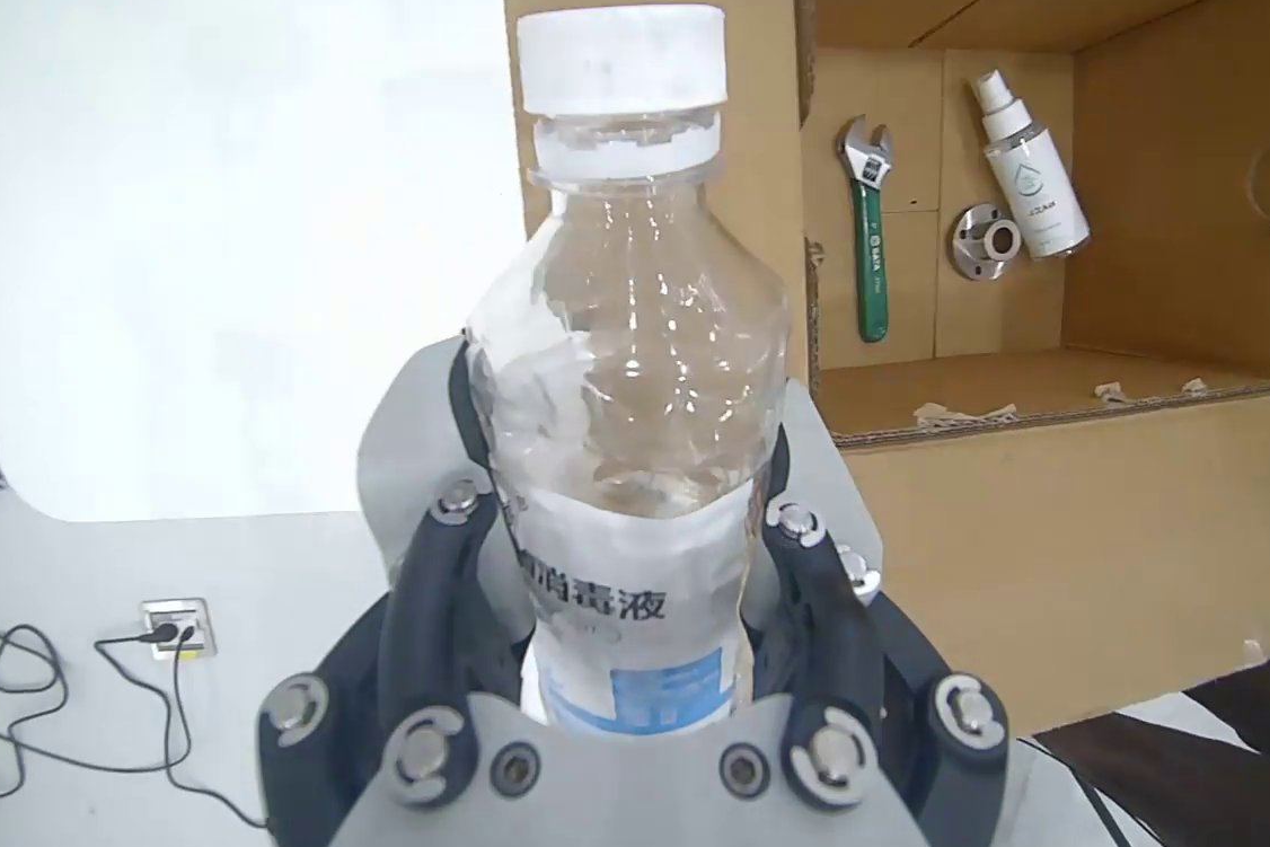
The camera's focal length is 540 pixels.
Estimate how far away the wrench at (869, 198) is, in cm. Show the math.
Actual size ≈ 15.2 cm
Opposite edges: (859, 115), (887, 333)
Apparent size = √((887 - 859)² + (333 - 115)²) = 220 px
Distance = focal length · actual size / apparent size = 540 · 15.2 / 220 = 37.3 cm
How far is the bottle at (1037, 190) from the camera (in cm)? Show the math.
Actual size ≈ 13.7 cm
Opposite edges: (986, 73), (1066, 255)
Apparent size = √((1066 - 986)² + (255 - 73)²) = 199 px
Distance = focal length · actual size / apparent size = 540 · 13.7 / 199 = 37.2 cm
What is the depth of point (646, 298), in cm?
8.7
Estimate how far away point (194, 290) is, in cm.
32.8
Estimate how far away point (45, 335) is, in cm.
31.9
